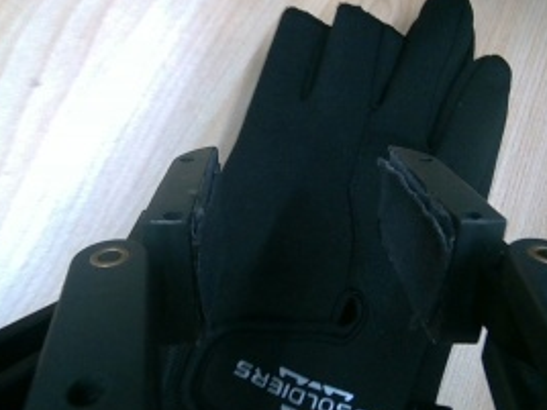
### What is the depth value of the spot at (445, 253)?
3.1 inches

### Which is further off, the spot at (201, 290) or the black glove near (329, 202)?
the black glove near (329, 202)

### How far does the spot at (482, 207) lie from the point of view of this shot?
3.1 inches

